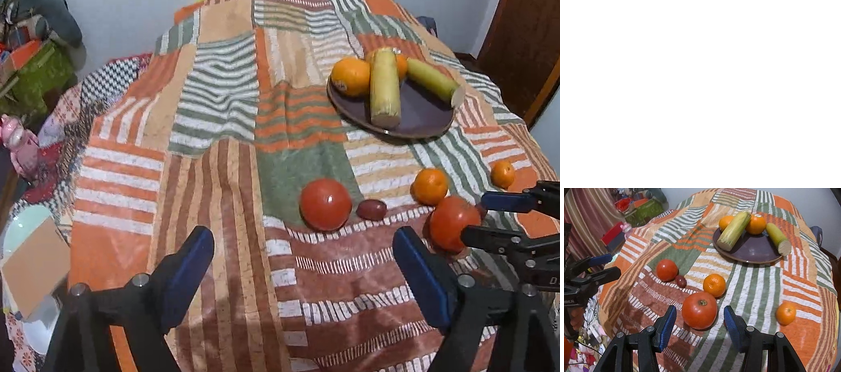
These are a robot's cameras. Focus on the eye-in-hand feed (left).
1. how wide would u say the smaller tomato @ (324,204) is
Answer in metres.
0.045 m
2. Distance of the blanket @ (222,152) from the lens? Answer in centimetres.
24.3 cm
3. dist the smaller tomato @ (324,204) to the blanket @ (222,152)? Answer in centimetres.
11.6 cm
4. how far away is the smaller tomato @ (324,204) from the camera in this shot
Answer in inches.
8.0 in
